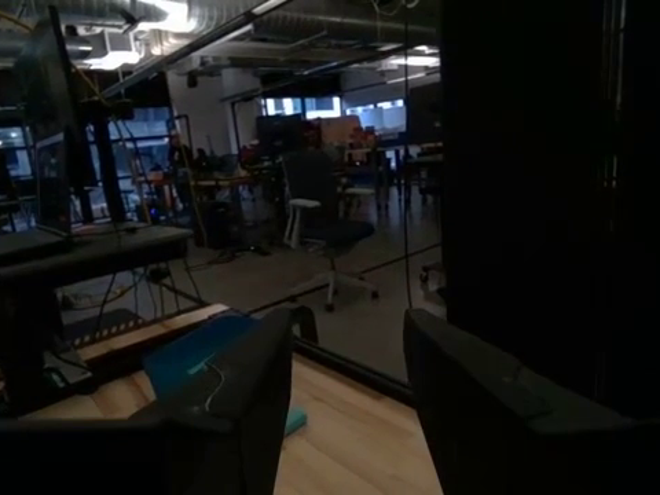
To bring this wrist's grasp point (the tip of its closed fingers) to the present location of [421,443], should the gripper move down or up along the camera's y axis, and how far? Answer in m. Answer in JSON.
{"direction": "down", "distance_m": 0.200}

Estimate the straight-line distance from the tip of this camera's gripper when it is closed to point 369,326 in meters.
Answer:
2.776

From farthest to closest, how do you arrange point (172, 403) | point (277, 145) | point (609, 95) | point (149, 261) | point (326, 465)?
point (277, 145)
point (609, 95)
point (149, 261)
point (326, 465)
point (172, 403)

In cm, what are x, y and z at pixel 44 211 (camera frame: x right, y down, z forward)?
(-75.8, -9.7, 114.4)

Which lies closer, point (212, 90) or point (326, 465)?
point (326, 465)

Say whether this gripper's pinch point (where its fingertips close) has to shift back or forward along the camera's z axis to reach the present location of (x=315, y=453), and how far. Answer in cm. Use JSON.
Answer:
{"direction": "forward", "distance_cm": 38.9}

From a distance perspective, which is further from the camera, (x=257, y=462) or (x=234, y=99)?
(x=234, y=99)

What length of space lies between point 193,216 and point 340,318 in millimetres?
2793

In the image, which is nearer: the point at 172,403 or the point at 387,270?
the point at 172,403

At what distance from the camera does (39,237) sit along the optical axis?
41.45 inches

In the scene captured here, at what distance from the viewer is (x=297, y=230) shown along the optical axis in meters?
3.141

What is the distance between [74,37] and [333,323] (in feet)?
14.089

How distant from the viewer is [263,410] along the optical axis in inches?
2.78

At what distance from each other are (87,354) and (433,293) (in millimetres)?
2785

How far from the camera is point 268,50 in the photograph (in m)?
5.533

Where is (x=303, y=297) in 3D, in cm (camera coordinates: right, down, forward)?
(-20.9, 38.4, 342.4)

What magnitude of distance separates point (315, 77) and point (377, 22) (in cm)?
96.1

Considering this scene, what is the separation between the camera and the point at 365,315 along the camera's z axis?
3012 mm

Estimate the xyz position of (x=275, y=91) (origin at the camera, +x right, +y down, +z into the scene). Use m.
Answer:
(-0.677, -1.933, 5.512)

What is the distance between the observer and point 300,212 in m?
3.083

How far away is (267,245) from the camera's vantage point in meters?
4.846

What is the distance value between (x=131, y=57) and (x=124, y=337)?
511.8cm

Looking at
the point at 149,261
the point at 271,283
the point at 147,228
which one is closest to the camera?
the point at 149,261

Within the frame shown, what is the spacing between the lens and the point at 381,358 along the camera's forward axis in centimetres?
242.2

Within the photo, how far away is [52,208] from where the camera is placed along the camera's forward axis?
109.2cm

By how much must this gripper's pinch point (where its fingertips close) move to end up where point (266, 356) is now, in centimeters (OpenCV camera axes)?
(-1.6, 0.0, -3.3)

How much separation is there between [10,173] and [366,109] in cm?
382.9
